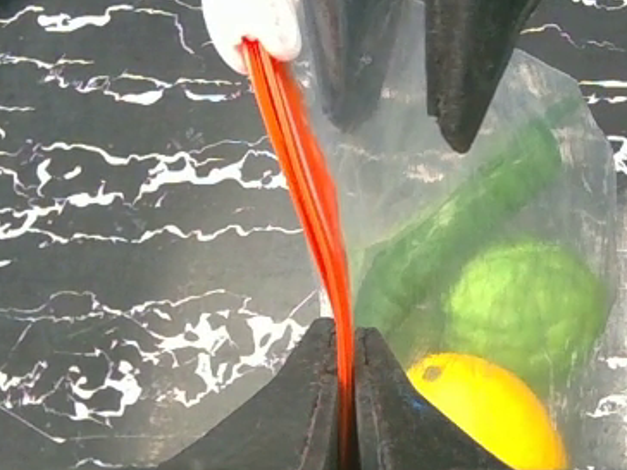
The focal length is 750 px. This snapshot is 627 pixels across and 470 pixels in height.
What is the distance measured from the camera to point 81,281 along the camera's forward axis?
0.446 m

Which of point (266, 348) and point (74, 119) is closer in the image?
point (266, 348)

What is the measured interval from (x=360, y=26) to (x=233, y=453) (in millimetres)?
85

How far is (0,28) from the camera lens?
1.706ft

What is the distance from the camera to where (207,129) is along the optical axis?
460 millimetres

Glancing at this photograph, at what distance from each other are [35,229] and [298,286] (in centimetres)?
17.1

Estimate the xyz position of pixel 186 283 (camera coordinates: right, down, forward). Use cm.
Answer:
(-7.2, 2.8, 43.1)

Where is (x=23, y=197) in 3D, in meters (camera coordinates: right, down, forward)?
(-0.179, -0.023, 0.474)

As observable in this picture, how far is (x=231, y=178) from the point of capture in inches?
17.58

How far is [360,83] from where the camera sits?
142mm

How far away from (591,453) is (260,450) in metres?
0.319

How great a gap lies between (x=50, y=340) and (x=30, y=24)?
21.9cm

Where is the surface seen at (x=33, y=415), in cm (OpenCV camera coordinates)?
(-15.7, 10.2, 42.7)

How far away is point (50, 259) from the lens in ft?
1.495

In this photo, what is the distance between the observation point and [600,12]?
16.86 inches

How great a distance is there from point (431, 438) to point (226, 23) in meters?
0.065

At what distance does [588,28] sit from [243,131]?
212 mm

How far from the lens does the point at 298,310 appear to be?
41.2 cm

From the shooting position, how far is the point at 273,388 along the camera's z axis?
0.349 ft
